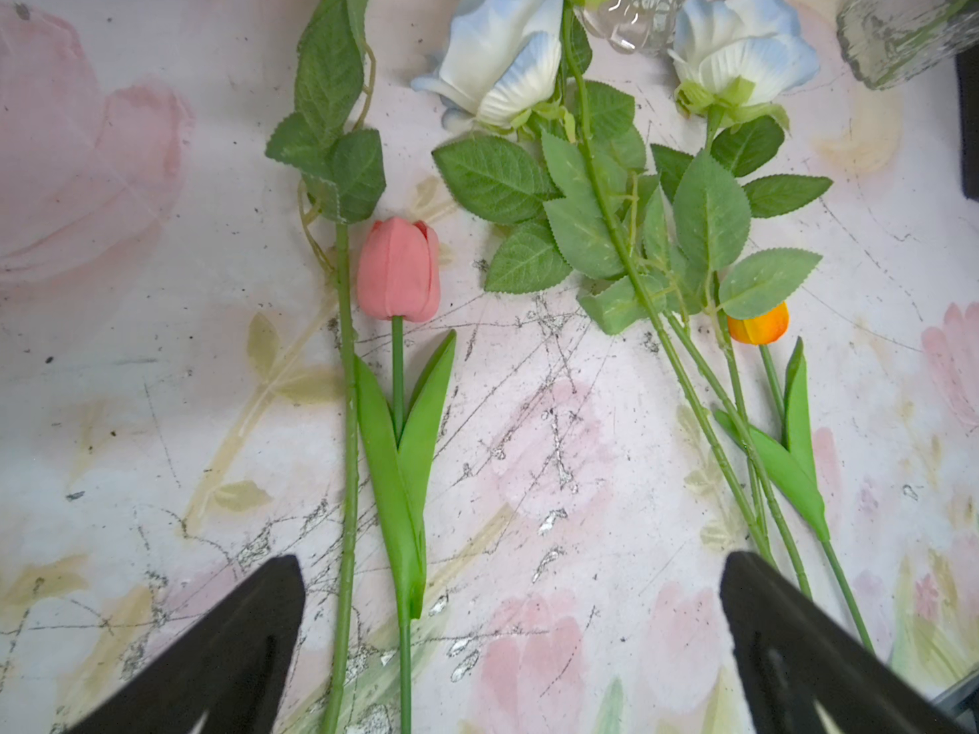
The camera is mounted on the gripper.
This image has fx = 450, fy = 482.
From the hand's current position, the thin green flower stem near x=584, y=97 is to the right.
To point right at the pink tulip near x=398, y=277, I need to shift 47 millimetres left and 21 millimetres up.
To bring the jaws onto the thin green flower stem near x=584, y=97 vertically in the wrist view, the gripper should travel 82 millimetres up.
